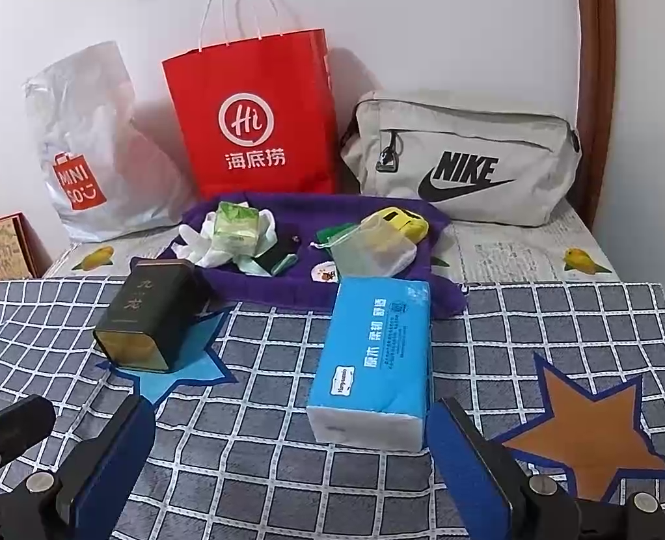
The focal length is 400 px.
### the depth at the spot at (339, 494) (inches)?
10.7

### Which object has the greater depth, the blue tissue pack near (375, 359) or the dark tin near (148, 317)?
dark tin

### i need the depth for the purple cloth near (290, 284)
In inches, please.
16.8

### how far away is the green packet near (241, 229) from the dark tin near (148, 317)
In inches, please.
6.7

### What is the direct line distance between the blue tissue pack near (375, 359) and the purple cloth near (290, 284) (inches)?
6.1

